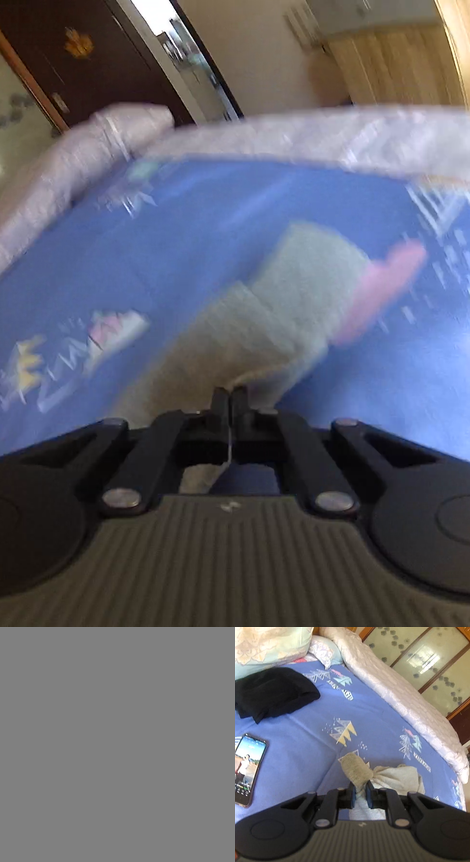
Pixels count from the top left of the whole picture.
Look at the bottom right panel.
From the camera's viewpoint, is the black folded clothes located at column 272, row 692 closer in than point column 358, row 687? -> Yes.
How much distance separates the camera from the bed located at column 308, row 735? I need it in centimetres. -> 37.1 cm.
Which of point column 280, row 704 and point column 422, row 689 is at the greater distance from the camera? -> Point column 422, row 689.
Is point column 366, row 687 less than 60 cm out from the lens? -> No.
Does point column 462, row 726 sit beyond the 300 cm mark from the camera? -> No.
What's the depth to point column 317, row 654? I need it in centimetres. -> 65.9 cm.
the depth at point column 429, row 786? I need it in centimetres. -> 58.3 cm.
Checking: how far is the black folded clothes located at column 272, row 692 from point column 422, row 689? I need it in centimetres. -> 213.1 cm.
